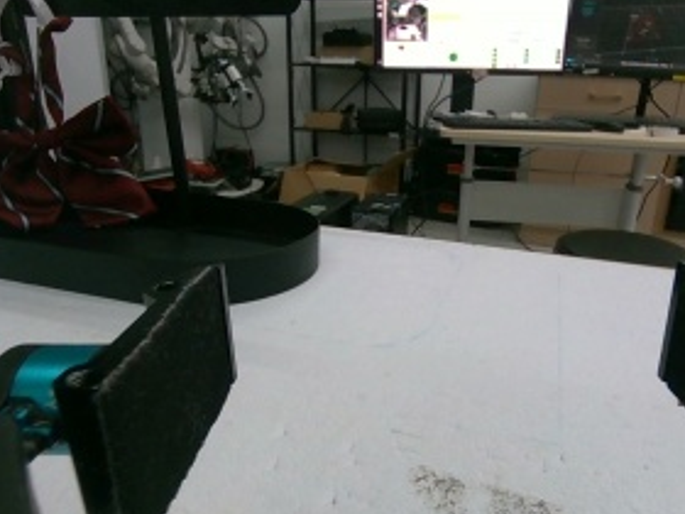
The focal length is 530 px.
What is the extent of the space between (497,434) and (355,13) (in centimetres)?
339.3

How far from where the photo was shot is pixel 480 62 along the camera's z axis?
67.09 inches

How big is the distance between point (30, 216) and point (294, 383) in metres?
0.304

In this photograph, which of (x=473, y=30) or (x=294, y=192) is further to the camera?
(x=294, y=192)

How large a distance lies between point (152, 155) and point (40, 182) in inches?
107.80

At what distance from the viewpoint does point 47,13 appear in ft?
1.420

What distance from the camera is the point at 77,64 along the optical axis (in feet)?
7.480

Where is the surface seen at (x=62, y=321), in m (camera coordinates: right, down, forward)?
(-0.153, 0.036, 0.306)

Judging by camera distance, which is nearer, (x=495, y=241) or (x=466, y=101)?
(x=466, y=101)

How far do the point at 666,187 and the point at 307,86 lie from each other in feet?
7.338

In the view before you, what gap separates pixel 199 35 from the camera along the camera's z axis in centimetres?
318.1

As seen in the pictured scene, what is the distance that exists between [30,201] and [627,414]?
437 mm

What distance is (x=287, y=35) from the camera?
3285 mm

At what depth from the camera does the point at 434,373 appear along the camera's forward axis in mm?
251

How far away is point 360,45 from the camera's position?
10.563ft

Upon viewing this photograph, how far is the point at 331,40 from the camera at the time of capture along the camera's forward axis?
325.2 cm

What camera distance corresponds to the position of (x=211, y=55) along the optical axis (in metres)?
3.198

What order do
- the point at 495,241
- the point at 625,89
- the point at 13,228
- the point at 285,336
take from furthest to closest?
the point at 495,241, the point at 625,89, the point at 13,228, the point at 285,336

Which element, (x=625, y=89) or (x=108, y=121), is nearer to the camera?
(x=108, y=121)

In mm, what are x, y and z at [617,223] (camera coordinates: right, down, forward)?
(1003, -121, 1854)

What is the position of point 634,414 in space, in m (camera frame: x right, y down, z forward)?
(0.126, 0.068, 0.216)

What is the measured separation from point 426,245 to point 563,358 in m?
0.195

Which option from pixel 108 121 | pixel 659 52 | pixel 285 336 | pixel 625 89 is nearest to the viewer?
pixel 285 336
